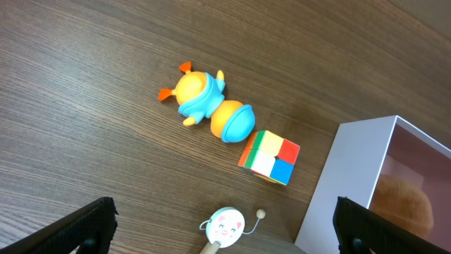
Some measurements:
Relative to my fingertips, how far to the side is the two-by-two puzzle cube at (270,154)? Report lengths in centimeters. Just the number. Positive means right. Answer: +5.1
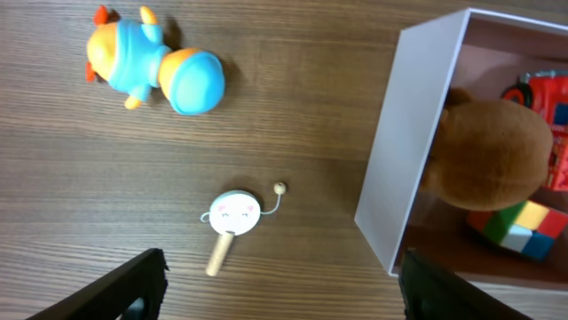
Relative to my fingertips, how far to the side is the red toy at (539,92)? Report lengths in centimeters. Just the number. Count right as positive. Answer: +21.7
